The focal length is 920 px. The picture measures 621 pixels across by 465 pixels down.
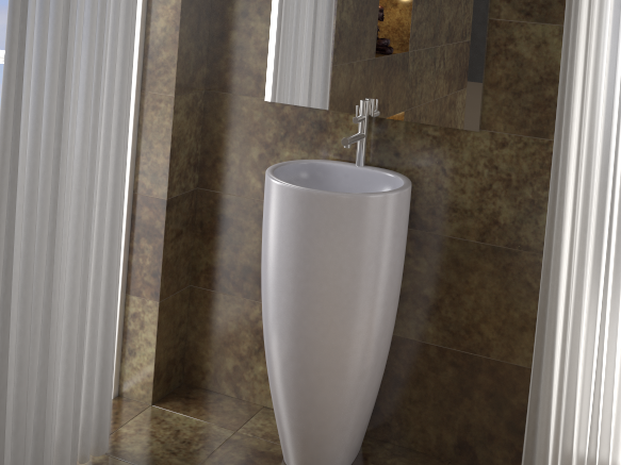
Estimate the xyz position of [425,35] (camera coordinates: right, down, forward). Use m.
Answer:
(0.37, -0.62, 2.95)

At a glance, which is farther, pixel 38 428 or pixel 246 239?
pixel 246 239

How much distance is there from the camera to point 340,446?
10.1 feet

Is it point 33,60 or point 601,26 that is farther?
point 601,26

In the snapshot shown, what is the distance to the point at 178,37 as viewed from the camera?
311 cm

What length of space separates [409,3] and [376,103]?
354 mm

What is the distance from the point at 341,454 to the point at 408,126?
1.01 meters

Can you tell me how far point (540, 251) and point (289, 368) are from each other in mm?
844

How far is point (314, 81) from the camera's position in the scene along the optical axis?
315cm

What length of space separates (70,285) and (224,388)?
0.94m

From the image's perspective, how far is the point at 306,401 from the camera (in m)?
2.98

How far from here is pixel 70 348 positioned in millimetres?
2858

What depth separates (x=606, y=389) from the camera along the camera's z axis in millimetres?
2944

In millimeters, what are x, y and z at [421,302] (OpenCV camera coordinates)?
(362, 218, 3181)

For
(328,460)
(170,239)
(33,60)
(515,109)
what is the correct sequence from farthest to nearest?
(170,239)
(328,460)
(515,109)
(33,60)

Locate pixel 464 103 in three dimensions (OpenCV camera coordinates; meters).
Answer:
(0.49, -0.40, 2.95)

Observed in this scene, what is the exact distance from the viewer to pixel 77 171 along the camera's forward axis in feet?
8.92

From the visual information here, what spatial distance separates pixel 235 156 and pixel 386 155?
0.57 m

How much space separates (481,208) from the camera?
3.02 meters

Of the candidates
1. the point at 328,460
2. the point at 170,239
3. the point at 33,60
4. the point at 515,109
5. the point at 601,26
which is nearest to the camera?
the point at 33,60

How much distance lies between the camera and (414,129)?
3.05m

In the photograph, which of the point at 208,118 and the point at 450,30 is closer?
the point at 450,30

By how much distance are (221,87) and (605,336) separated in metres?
1.50
